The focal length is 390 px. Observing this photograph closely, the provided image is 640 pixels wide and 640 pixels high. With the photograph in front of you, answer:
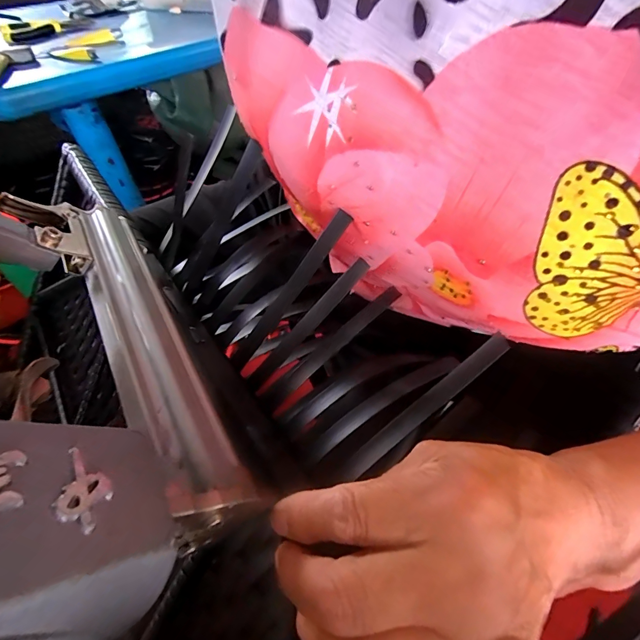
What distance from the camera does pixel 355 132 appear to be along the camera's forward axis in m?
0.162

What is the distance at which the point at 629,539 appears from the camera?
0.489 ft

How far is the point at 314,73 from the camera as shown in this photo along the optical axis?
15.7 centimetres

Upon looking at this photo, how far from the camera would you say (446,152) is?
14.8 centimetres

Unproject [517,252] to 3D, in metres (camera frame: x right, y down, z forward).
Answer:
(0.076, -0.026, 0.149)

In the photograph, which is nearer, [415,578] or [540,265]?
[415,578]

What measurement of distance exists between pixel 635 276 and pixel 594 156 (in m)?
0.046

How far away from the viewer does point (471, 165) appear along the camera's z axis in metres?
0.146

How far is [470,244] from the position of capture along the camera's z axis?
158mm

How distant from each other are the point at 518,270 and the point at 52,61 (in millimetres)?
744

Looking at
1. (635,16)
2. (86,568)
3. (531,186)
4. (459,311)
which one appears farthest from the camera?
(459,311)

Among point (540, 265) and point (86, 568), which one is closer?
point (86, 568)

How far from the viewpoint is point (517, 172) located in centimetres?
13.8

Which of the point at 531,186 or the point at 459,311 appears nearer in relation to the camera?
the point at 531,186

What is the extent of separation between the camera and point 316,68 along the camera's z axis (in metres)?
0.156

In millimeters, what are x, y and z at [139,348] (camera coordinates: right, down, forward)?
(-81, 13, 173)

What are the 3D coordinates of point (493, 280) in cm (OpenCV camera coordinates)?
(7.2, -1.6, 16.0)

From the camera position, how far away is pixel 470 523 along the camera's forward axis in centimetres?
11.8

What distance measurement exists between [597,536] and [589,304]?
89mm

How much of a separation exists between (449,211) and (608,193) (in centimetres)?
5.2

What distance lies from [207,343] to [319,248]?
0.085m

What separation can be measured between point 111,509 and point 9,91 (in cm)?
66.6

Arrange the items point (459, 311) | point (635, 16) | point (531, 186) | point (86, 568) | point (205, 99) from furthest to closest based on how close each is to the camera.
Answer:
point (205, 99) → point (459, 311) → point (531, 186) → point (635, 16) → point (86, 568)
